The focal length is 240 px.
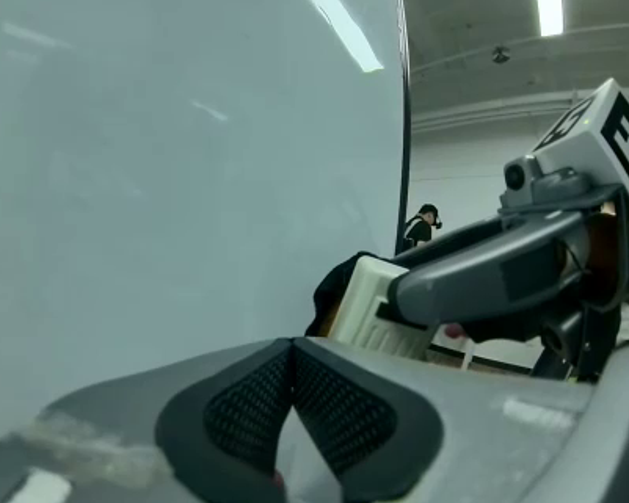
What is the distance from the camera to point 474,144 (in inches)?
96.66

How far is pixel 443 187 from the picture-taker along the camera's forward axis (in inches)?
107.42

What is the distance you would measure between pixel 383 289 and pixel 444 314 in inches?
1.02

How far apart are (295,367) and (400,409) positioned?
5.5cm

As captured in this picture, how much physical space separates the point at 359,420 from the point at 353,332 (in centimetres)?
3.8

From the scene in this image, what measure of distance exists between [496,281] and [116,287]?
0.15 m

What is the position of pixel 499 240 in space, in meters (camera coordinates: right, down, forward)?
(0.074, -0.002, 0.084)

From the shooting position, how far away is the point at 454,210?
2637mm

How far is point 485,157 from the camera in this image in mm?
2383

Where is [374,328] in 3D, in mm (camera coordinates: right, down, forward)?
(26, 33, 102)

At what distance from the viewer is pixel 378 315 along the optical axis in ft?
0.33

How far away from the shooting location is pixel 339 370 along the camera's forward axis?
0.08 meters

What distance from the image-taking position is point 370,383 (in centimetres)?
7.4

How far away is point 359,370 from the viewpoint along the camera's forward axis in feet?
0.27

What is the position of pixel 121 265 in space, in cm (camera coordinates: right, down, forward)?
(-8.5, 0.9, 8.6)

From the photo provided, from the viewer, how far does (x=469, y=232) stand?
0.14 meters
